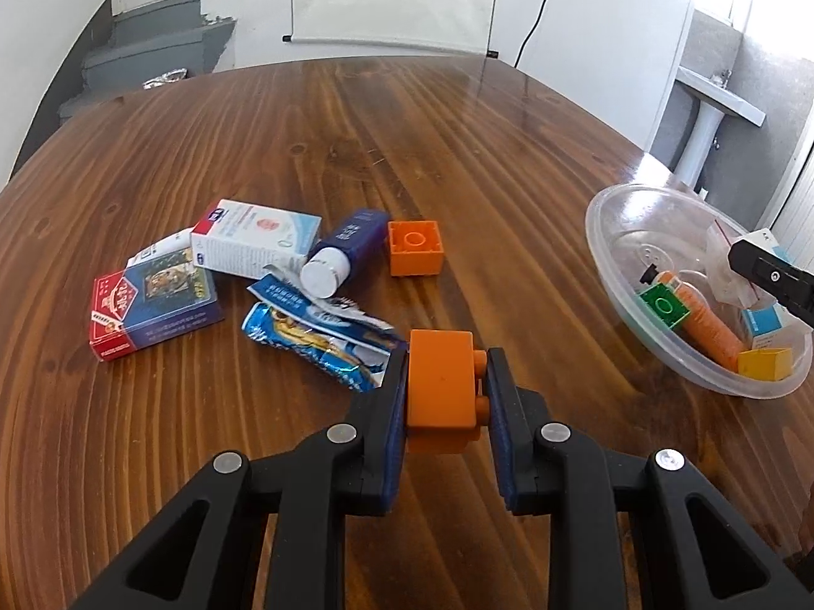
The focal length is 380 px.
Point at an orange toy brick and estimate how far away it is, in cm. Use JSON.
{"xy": [416, 244], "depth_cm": 24.1}
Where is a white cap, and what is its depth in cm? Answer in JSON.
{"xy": [327, 270], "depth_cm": 18.1}
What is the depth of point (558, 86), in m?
1.146
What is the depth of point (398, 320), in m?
0.212
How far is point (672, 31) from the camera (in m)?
0.930
